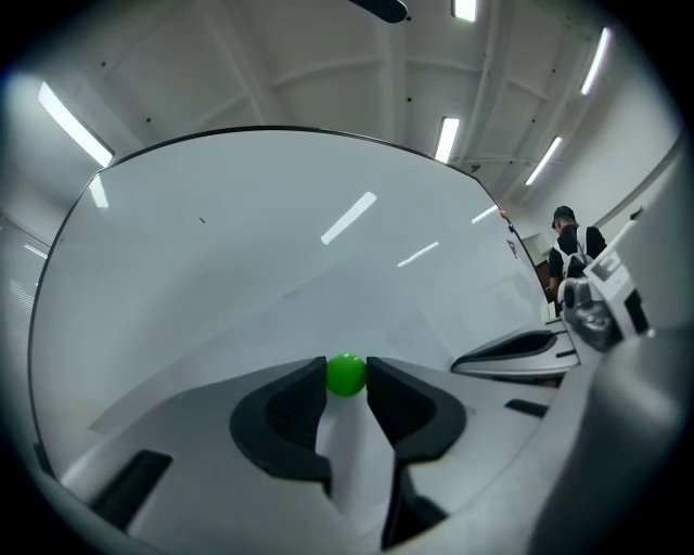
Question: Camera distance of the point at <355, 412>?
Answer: Roughly 104 mm.

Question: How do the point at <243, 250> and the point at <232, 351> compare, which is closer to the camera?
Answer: The point at <232, 351> is closer.

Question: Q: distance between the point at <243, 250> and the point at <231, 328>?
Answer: Straight line: 69 mm.

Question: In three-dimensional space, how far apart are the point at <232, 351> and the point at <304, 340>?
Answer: Somewhere around 54 mm.

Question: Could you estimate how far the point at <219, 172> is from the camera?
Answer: I'd estimate 166 mm.

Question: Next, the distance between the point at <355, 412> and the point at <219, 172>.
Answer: Looks like 310 mm.

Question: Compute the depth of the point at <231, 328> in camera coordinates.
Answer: Approximately 105 mm.

